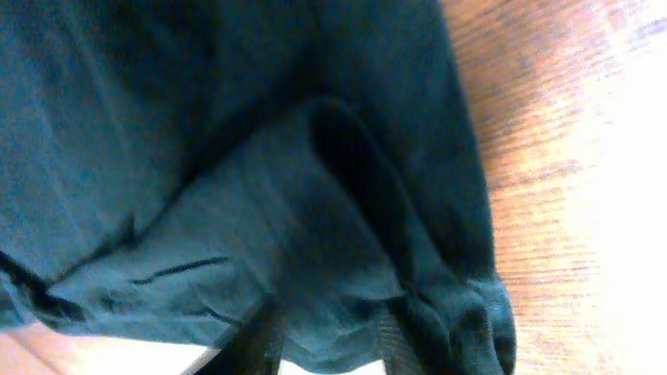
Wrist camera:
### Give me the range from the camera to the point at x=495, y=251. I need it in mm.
76

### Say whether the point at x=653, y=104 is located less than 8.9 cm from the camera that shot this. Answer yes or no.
Yes.

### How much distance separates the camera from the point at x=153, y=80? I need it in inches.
3.6

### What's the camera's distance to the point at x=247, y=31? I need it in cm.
7.1

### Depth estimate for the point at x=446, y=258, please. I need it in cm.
8.0

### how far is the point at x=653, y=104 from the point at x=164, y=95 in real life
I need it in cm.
10.3

